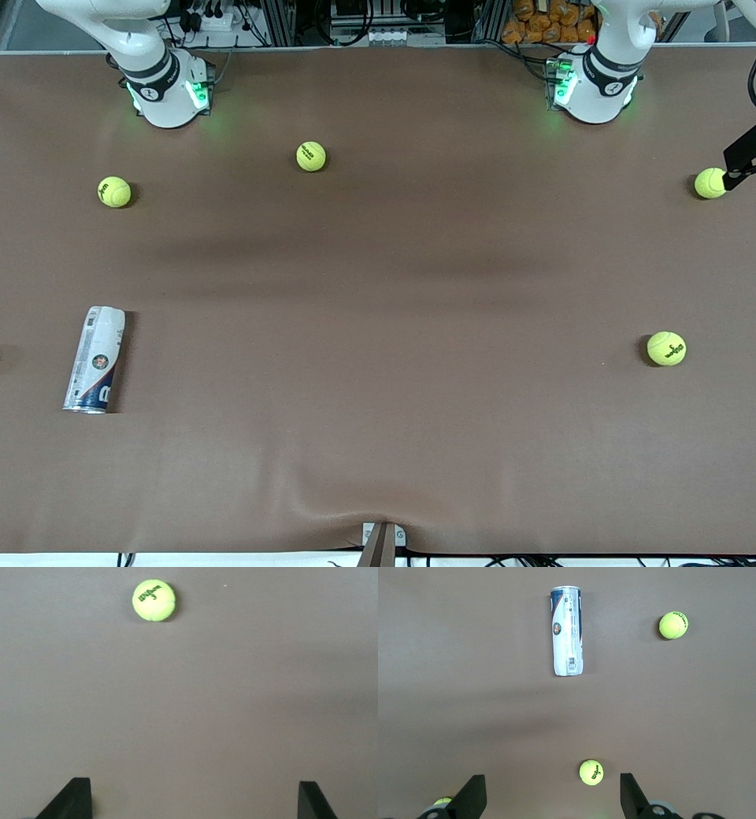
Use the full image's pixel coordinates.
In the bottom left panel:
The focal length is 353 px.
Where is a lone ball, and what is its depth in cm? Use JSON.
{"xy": [153, 600], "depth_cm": 56.3}
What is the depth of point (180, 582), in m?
0.618
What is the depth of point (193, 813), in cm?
68.2
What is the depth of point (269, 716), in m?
0.651
